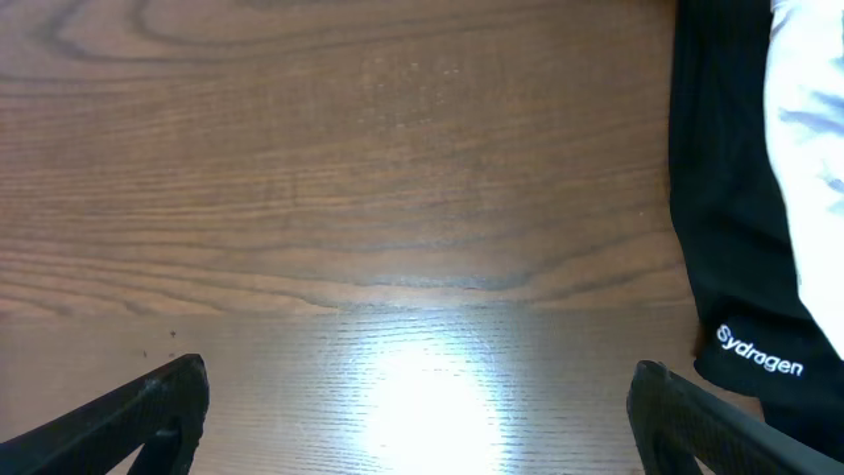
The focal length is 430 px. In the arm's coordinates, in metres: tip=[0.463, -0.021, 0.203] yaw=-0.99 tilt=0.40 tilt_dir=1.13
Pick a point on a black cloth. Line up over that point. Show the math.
Black cloth: pixel (769, 358)
Spot straight below the gripper: (485, 259)
Error right in the picture ≈ 0.166 m
Error up in the picture ≈ -0.047 m
Picture right, in the arm's axes = (cos(yaw), sin(yaw)) = (cos(-0.99), sin(-0.99)) = (0.549, -0.836)
Picture up, in the arm's axes = (-sin(yaw), cos(yaw)) = (0.836, 0.549)
Move = error right · picture right + error up · picture up = 0.166 · (0.549, -0.836) + (-0.047) · (0.836, 0.549) = (0.052, -0.165) m
Target = tip + move = (0.463, -0.021) + (0.052, -0.165) = (0.515, -0.186) m
Length of the move = √(0.052² + (-0.165)²) = 0.173 m
Already lined up (within 0.02 m)? 0.173 ≥ 0.02, so no
